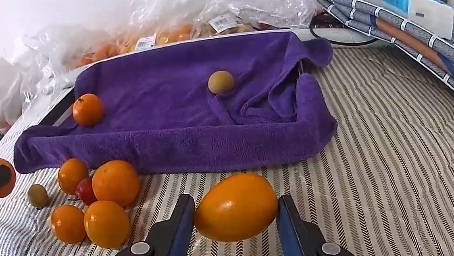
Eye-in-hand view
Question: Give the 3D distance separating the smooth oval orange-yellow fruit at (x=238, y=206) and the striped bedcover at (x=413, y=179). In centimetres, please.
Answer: 14.1 cm.

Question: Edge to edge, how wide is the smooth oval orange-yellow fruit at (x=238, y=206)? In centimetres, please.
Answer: 3.9 cm.

